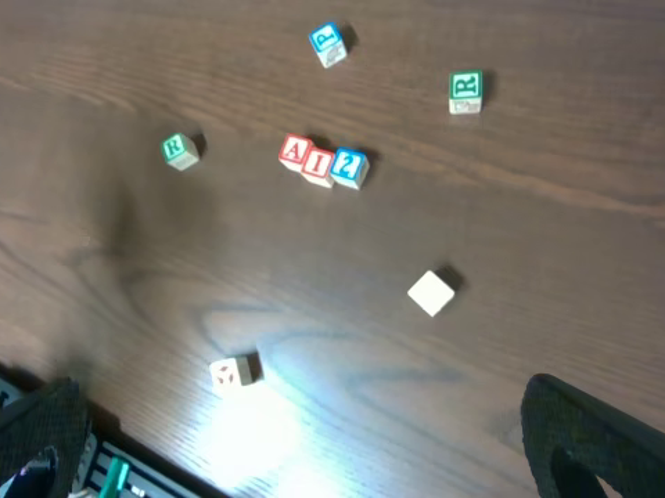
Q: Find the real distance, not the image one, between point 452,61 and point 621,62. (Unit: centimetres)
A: around 15.2cm
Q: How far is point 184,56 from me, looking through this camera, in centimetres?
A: around 58.0cm
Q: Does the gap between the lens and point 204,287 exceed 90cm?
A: no
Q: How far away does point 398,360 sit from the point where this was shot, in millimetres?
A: around 444mm
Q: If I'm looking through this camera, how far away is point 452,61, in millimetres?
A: around 483mm
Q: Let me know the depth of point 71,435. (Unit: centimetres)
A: around 8.8cm
